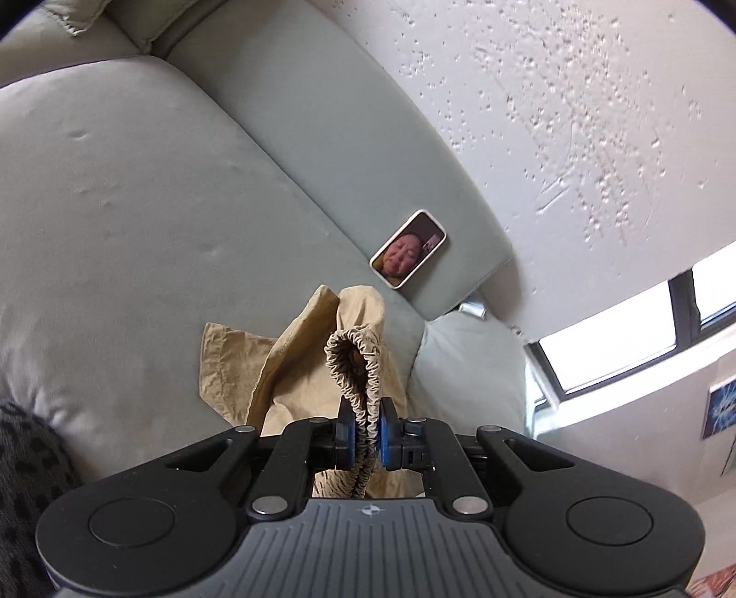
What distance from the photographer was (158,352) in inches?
11.44

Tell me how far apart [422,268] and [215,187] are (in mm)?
479

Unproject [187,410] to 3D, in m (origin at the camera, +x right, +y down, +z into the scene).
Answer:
(-0.174, 0.085, 0.292)

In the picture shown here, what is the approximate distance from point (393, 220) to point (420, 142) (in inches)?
7.16

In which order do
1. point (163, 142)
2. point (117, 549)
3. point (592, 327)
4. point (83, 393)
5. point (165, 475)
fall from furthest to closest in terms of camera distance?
1. point (592, 327)
2. point (163, 142)
3. point (83, 393)
4. point (165, 475)
5. point (117, 549)

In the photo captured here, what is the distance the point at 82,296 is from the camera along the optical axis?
235mm

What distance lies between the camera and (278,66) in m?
0.55

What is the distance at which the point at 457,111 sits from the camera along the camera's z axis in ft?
2.23

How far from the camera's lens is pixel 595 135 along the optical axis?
23.96 inches

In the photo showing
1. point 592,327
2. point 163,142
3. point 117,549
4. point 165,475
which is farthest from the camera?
point 592,327

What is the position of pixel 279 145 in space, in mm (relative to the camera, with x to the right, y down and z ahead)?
(-185, -374, 639)

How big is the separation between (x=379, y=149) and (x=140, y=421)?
641 millimetres

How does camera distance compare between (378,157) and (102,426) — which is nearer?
(102,426)

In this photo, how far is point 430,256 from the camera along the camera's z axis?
0.74 meters

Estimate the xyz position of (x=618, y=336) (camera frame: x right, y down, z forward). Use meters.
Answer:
(0.958, 0.051, 1.060)

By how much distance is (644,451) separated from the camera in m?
1.19

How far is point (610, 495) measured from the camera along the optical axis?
0.173 feet

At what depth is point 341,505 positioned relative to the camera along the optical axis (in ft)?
0.20

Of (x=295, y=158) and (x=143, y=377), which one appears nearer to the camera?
(x=143, y=377)

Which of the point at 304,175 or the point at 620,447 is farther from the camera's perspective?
the point at 620,447

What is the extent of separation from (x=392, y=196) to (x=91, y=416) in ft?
2.17

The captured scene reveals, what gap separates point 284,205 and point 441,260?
377 mm

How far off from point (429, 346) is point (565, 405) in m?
1.00
